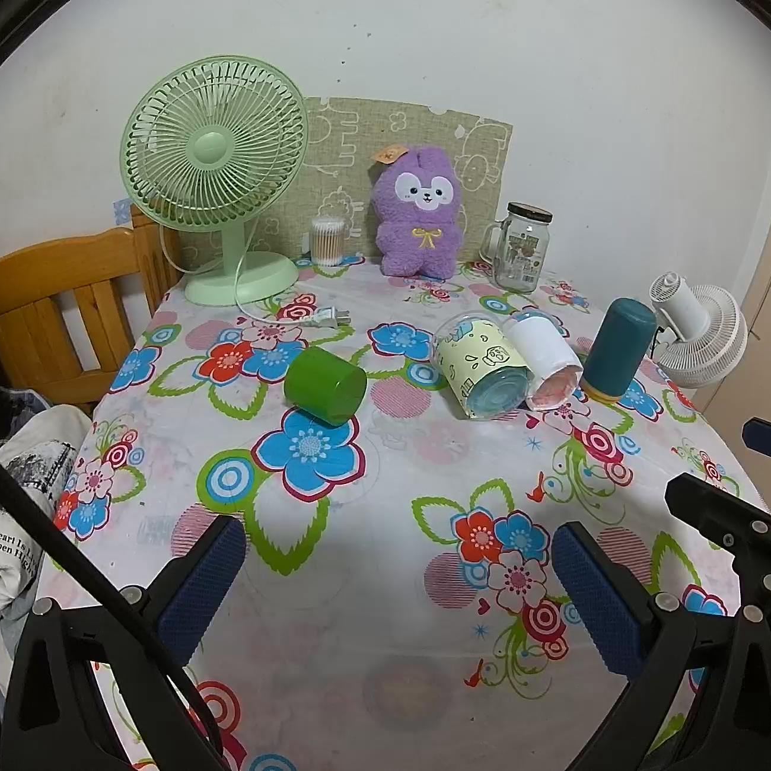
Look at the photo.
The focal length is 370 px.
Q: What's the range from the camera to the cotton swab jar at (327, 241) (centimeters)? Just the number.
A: 52.1
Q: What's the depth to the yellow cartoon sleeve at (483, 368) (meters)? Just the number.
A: 0.275
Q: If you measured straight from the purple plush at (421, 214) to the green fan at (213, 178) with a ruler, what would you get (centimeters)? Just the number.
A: 29.9
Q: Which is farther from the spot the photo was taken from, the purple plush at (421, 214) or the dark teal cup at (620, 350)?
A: purple plush
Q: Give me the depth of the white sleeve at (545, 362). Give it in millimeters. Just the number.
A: 296
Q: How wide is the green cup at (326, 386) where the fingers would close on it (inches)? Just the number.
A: 2.5
